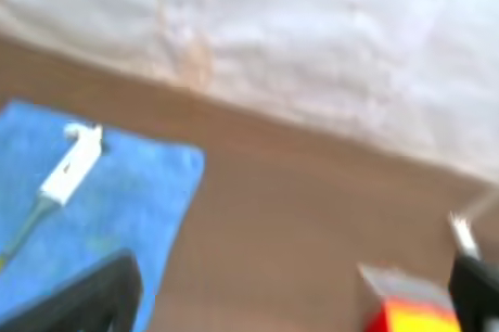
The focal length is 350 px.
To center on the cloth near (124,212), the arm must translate left.
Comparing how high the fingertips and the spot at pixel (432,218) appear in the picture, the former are lower.
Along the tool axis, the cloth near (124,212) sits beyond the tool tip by 10.7 inches.
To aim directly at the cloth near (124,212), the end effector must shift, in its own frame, down.
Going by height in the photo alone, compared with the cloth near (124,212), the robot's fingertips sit lower.
